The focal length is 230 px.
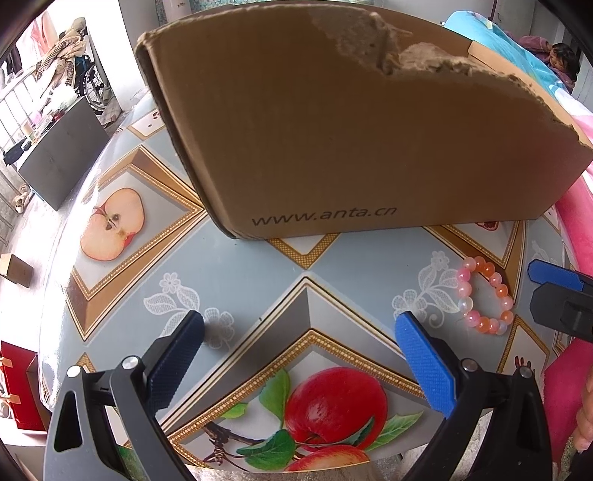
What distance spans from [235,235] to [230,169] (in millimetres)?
48

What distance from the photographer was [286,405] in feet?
0.290

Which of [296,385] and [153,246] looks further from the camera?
[153,246]

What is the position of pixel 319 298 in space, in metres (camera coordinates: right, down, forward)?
(0.011, 0.029, 0.114)

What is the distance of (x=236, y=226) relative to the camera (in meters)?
0.113

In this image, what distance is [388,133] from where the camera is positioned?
0.069 metres

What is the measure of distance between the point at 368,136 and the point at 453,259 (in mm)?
101

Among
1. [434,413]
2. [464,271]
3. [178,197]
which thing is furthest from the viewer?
[178,197]

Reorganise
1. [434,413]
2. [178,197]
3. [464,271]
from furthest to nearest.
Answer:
[178,197]
[464,271]
[434,413]

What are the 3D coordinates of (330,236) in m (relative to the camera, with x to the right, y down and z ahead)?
(0.019, -0.002, 0.130)

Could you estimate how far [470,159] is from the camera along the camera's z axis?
77 millimetres

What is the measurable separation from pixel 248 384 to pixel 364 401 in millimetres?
56

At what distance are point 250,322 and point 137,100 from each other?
1.657 meters

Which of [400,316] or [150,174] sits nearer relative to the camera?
[400,316]

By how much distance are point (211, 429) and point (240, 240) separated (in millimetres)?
104

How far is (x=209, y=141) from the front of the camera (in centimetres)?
6.6

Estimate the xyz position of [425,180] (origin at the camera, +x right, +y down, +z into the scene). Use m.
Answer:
(0.058, -0.028, 0.092)

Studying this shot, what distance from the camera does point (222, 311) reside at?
11.1 cm

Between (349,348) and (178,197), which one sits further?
(178,197)

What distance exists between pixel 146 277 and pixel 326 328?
0.351 feet

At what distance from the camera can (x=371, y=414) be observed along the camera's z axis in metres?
0.084

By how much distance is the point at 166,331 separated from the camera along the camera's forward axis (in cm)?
10.4

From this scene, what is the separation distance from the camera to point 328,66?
0.047m
